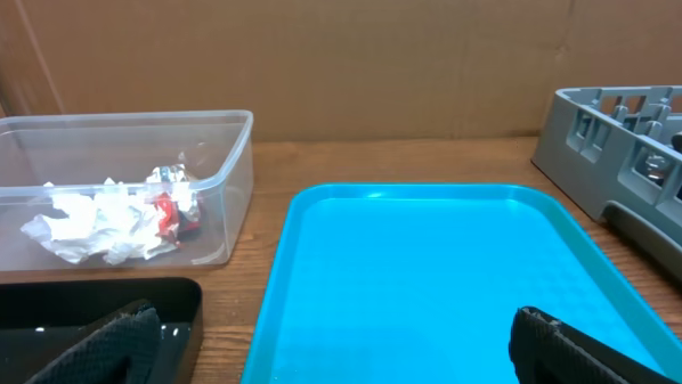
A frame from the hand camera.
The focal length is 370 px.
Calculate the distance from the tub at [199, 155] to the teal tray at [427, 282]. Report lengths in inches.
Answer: 12.5 inches
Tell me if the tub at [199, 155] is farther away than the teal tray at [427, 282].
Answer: yes
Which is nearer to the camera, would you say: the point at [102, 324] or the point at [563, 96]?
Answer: the point at [102, 324]
